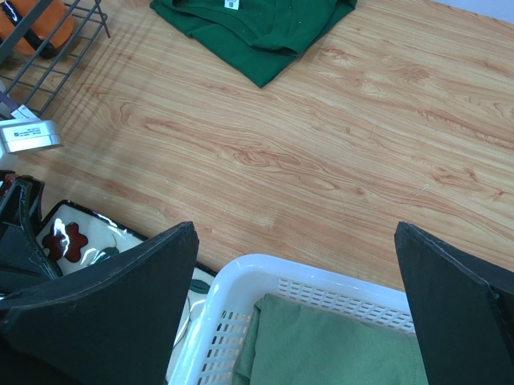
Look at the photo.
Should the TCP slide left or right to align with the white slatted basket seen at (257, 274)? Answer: Left.
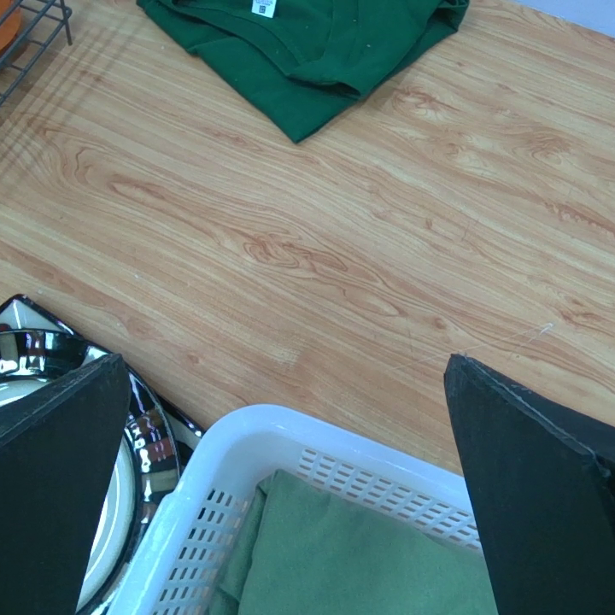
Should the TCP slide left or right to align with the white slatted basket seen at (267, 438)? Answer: Left.
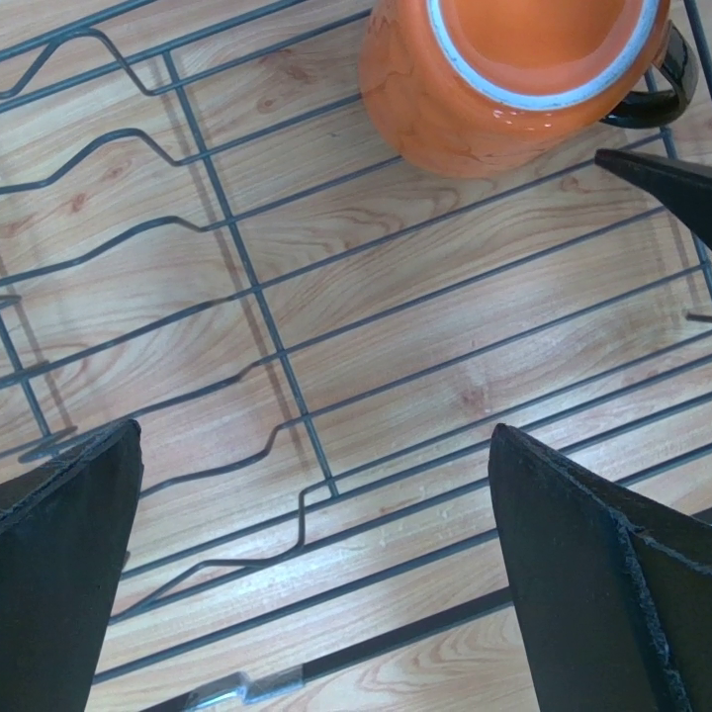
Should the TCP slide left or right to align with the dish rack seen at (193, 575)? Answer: Left.
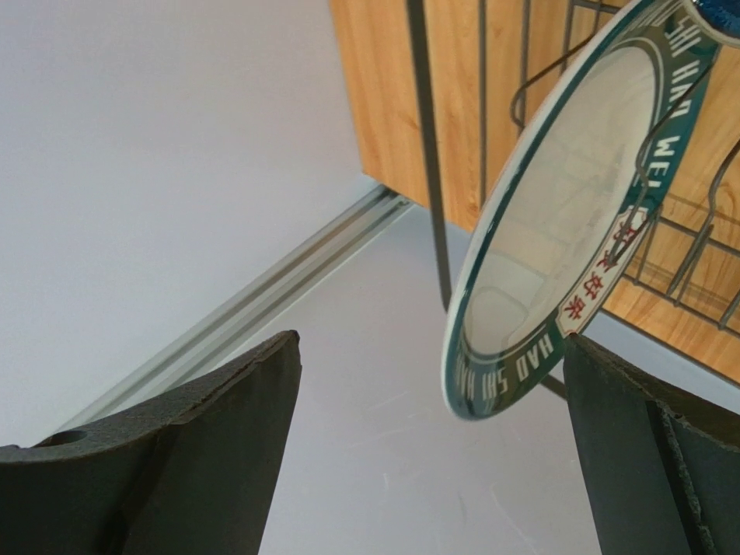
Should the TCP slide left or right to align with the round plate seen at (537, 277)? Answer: Right.
